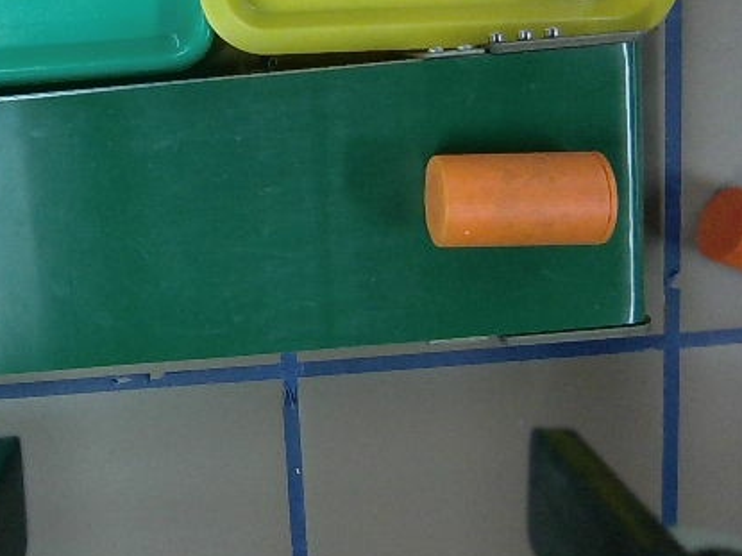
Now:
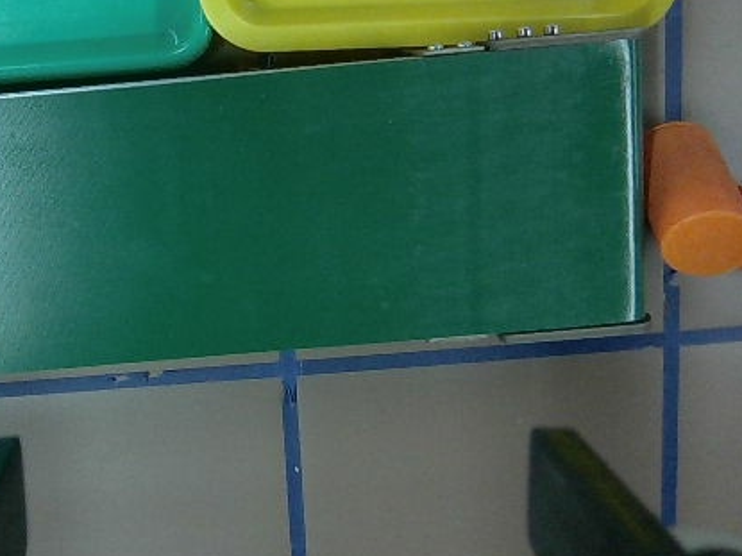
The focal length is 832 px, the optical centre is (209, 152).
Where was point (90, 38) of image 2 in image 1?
[91, 41]
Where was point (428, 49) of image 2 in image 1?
[428, 51]
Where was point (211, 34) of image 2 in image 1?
[213, 37]
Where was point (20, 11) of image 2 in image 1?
[22, 14]
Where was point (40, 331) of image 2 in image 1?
[41, 333]
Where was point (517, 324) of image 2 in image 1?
[517, 326]
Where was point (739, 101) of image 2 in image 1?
[739, 103]
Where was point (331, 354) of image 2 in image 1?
[332, 356]
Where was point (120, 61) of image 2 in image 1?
[122, 64]
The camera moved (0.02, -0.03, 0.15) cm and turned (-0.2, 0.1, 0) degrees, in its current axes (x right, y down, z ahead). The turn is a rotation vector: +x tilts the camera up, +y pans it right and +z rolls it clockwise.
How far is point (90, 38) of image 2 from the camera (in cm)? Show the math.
Same point in image 1: (91, 41)
Lens distortion: small
Without the rotation = (91, 41) rotated by (0.2, -0.1, 0) degrees = (89, 38)
Disparity in x = 89 - 90 = -1 px, too small to triangulate
Depth: about 48.9 cm
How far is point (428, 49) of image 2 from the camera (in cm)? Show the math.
Same point in image 1: (428, 51)
Lens distortion: small
Without the rotation = (428, 51) rotated by (0.2, -0.1, 0) degrees = (427, 48)
Disparity in x = 427 - 428 = -1 px, too small to triangulate
Depth: about 44.1 cm
